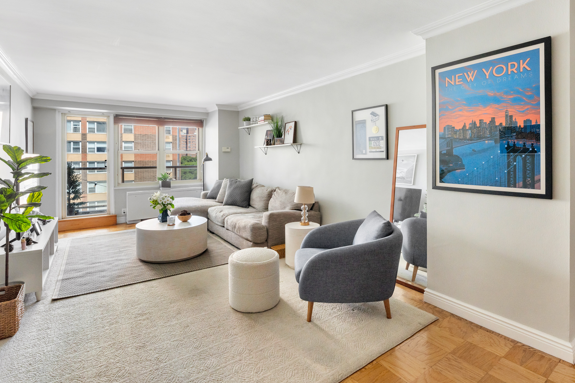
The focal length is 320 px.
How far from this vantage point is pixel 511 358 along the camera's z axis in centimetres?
208

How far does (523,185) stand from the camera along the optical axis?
83.9 inches

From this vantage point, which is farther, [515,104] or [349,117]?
[349,117]

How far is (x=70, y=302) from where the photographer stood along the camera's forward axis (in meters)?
2.88

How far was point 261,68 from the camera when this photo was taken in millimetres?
3783

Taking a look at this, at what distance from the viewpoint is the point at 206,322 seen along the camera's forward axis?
2507 millimetres

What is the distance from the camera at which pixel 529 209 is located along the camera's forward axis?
2.14 m

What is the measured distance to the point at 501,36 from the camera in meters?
2.20

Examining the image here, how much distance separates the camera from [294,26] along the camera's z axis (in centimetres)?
259

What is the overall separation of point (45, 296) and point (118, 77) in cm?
270

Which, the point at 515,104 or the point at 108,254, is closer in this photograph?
the point at 515,104

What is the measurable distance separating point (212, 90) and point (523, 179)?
4251 mm

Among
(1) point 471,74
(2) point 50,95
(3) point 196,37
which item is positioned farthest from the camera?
(2) point 50,95

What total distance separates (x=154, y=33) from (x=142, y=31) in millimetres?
97

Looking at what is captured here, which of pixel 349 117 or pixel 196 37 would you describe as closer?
pixel 196 37

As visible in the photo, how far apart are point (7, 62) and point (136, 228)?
2258mm

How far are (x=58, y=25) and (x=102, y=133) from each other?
12.9 ft

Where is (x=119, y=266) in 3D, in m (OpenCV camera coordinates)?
(-1.94, 0.87, 3.75)

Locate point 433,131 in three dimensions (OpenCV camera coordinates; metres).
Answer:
(1.21, -0.50, 2.61)

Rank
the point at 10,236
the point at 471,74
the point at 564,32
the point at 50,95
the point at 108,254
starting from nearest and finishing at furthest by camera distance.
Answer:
the point at 564,32 → the point at 471,74 → the point at 10,236 → the point at 108,254 → the point at 50,95

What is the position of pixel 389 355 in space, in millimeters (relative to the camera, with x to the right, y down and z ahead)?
(670, 1070, 2116)

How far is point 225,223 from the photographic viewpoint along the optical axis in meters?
4.66

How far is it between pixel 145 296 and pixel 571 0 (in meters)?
3.86
